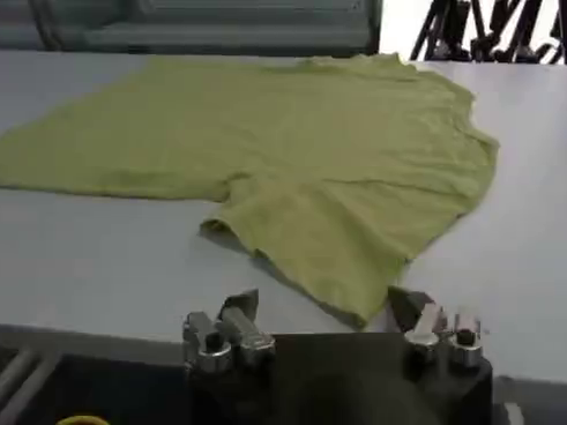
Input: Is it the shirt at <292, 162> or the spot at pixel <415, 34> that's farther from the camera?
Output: spot at pixel <415, 34>
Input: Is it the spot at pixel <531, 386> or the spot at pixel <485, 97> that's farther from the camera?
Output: spot at pixel <485, 97>
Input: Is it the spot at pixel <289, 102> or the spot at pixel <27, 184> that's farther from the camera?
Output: spot at pixel <289, 102>
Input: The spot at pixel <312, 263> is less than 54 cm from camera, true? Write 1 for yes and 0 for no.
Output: 1
